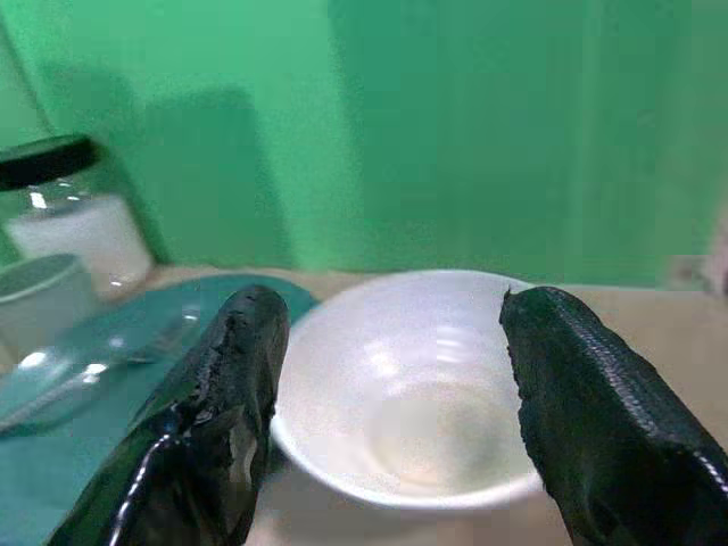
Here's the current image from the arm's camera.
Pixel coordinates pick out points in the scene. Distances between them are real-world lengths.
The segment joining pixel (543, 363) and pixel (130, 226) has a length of 478 mm.
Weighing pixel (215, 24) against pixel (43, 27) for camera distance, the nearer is pixel (215, 24).
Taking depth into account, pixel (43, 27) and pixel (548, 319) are 541 mm apart.
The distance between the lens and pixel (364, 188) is 374 mm.
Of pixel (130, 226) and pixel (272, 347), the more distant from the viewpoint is pixel (130, 226).
